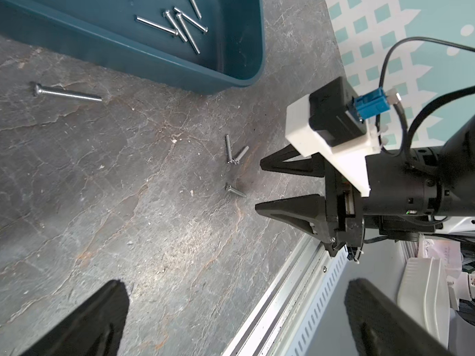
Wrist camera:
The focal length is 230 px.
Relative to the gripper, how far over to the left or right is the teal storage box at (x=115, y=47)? 77 millimetres to the left or so.
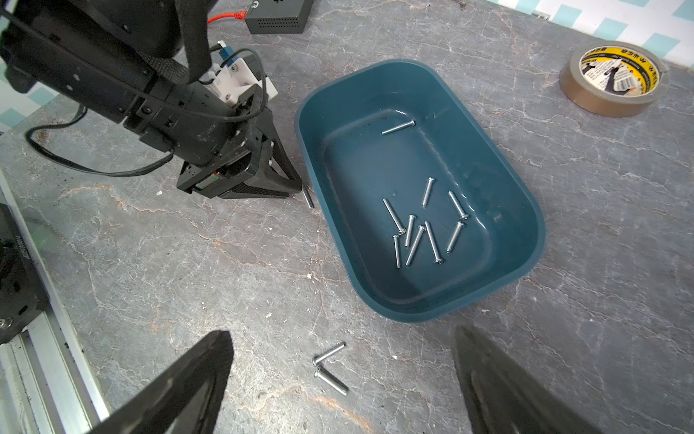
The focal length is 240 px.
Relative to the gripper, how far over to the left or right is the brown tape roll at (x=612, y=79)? 332 millimetres to the right or so.
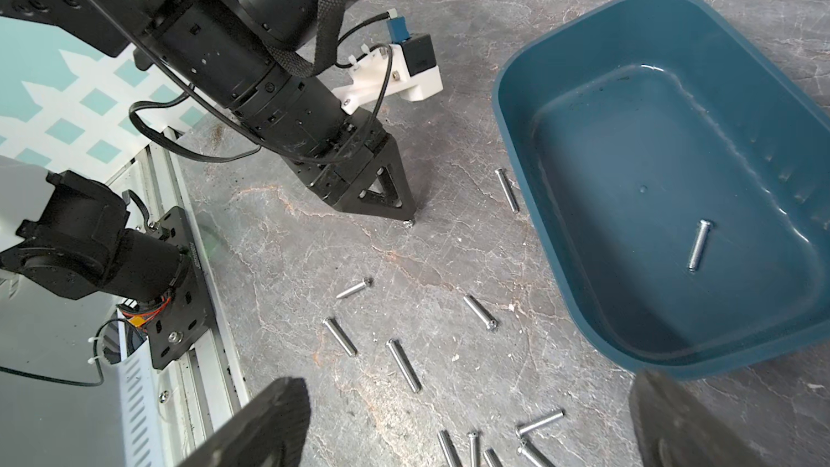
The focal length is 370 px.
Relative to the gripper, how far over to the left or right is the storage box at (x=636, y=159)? 133 millimetres to the right or so.
